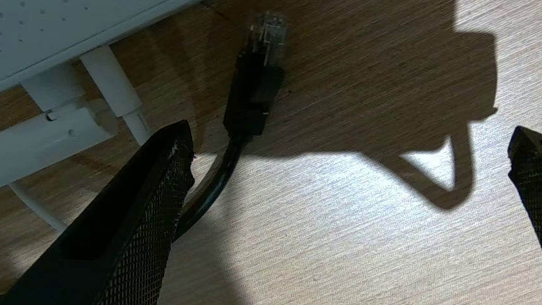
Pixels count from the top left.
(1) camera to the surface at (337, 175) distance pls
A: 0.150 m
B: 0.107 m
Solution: A: 0.150 m
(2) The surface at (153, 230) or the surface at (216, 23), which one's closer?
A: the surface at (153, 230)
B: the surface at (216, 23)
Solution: A: the surface at (153, 230)
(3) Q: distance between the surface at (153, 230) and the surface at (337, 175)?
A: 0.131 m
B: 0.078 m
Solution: B: 0.078 m
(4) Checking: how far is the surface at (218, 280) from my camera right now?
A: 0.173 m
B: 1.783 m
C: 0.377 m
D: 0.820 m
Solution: A: 0.173 m
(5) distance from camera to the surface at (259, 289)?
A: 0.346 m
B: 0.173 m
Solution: B: 0.173 m
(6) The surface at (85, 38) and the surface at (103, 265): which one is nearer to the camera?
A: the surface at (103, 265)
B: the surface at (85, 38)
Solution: A: the surface at (103, 265)
